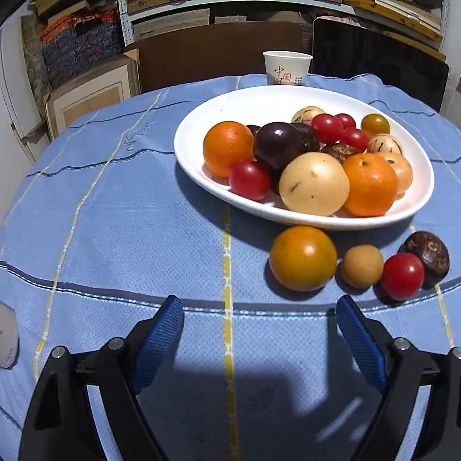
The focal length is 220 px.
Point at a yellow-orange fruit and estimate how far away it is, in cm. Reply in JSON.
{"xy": [303, 257], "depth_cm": 11.0}
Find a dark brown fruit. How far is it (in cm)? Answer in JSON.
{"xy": [427, 253], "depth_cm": 12.3}
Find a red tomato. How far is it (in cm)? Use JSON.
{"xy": [402, 275], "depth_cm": 11.0}
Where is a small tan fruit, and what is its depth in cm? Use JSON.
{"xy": [362, 266], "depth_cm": 11.8}
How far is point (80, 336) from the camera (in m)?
0.108
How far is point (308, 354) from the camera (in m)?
0.111
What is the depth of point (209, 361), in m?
0.109
